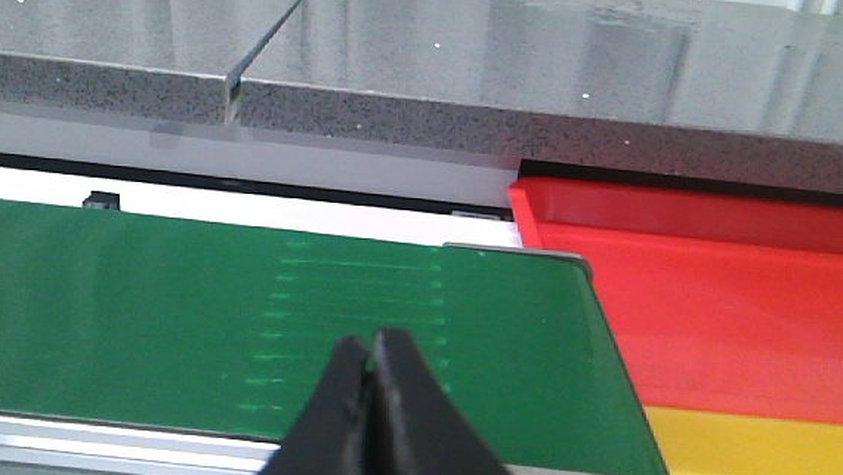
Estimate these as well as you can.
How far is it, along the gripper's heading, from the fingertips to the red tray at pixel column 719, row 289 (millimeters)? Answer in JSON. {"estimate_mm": 341}
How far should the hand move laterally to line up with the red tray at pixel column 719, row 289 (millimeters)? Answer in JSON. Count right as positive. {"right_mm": 240}
